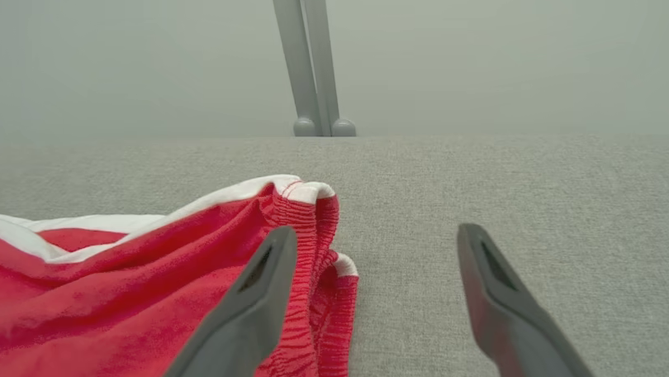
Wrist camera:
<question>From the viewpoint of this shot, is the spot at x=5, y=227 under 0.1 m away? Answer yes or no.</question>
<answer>no</answer>
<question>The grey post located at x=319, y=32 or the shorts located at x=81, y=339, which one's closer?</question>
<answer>shorts</answer>
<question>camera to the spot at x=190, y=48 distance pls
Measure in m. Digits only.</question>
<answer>0.671</answer>
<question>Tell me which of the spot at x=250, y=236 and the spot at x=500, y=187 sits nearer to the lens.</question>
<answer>spot at x=250, y=236</answer>
